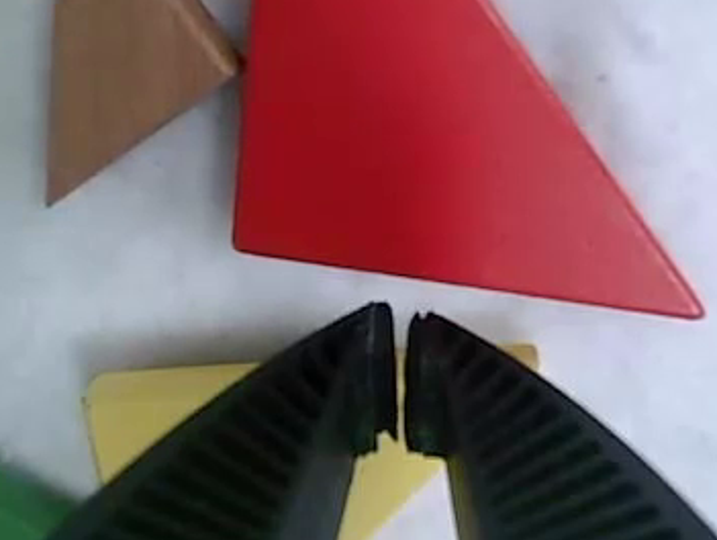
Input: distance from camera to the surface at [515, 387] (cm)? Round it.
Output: 11
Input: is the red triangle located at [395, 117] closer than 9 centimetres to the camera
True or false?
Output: False
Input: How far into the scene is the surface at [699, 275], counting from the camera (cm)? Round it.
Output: 13
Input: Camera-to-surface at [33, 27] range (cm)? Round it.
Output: 13
